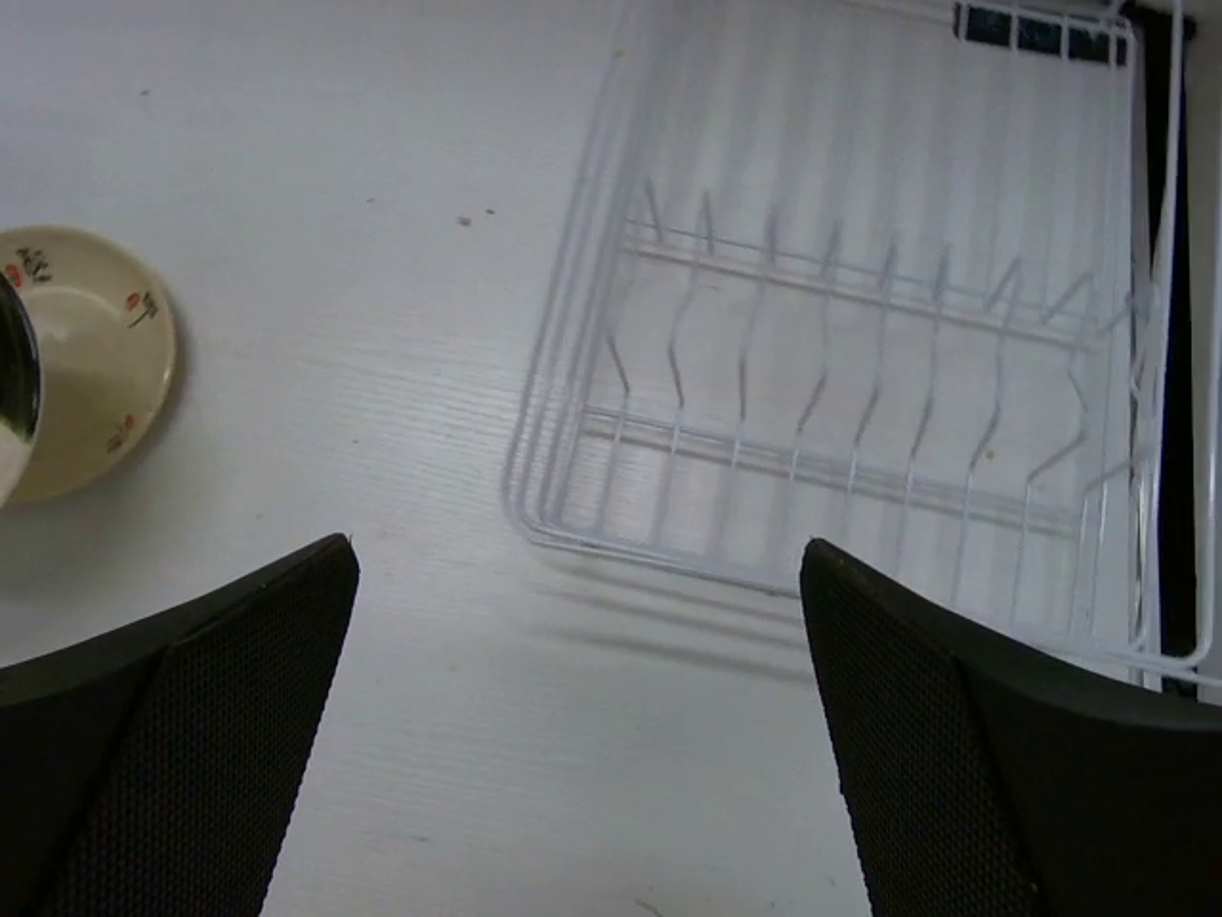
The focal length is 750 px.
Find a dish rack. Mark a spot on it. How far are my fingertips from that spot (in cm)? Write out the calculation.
Where the fingertips would meet: at (579, 553), depth: about 14.9 cm
Dish rack: at (854, 314), depth: about 42.4 cm
Ahead = object depth - fingertip depth = 42.4 - 14.9 = 27.5 cm
Right of the fingertips: about 14.4 cm
Down from the fingertips: about -10.5 cm
Straight-line distance = sqrt(ahead^2 + right^2 + down^2) = sqrt(27.5^2 + 14.4^2 + (-10.5)^2) = 32.8 cm
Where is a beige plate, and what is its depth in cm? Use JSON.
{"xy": [100, 306], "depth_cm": 40.9}
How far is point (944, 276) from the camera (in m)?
0.43
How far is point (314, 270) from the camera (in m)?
0.42
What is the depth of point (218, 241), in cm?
41.9
